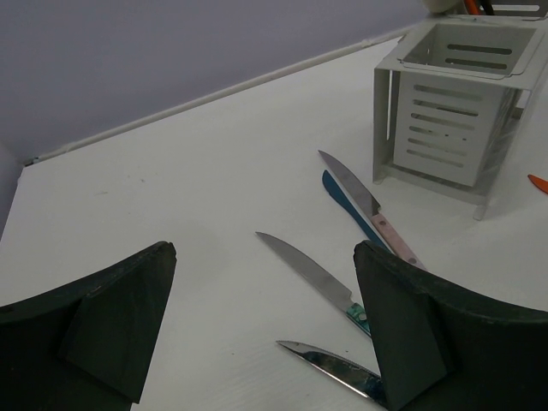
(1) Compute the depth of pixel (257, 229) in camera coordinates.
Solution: 13.5 in from the camera.
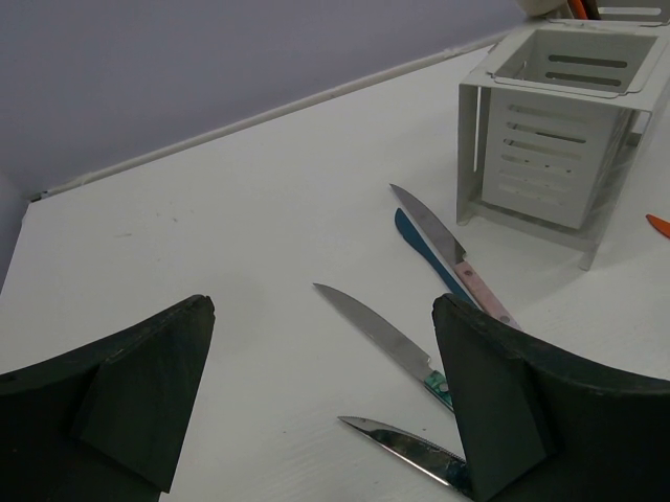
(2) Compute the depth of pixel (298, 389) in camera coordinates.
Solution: 11.0 in from the camera.
